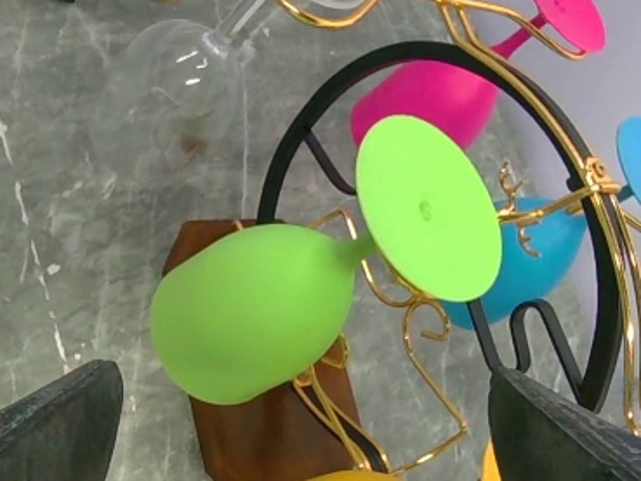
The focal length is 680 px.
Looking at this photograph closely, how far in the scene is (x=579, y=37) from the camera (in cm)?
42.1

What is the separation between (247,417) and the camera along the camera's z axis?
470 millimetres

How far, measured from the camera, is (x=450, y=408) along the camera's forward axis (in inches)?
23.06

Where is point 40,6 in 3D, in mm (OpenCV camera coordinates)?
(-205, -171, 507)

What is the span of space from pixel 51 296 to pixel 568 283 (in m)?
0.595

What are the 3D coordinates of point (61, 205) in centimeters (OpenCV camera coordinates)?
(-17.6, -2.3, 46.1)

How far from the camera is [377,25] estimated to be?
0.750 metres

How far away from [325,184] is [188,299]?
1.029ft

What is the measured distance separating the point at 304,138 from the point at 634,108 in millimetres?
483

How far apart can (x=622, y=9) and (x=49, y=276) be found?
0.677 meters

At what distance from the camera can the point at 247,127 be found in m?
0.586

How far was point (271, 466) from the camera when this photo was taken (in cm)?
46.7

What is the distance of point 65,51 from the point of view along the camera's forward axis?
507 mm

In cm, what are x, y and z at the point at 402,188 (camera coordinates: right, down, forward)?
(3.0, -1.9, 25.2)

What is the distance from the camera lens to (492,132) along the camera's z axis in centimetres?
81.2

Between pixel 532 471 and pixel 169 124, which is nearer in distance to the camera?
pixel 532 471

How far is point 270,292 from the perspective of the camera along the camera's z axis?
0.964 feet

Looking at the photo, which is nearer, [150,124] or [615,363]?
[615,363]

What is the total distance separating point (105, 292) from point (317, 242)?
0.709 feet

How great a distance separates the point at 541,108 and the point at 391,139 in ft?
0.346

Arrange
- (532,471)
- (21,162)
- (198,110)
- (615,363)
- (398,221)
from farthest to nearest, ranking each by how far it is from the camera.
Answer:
(21,162) > (198,110) > (615,363) > (398,221) > (532,471)

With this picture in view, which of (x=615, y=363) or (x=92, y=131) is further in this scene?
(x=92, y=131)

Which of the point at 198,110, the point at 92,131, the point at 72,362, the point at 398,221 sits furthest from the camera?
the point at 92,131
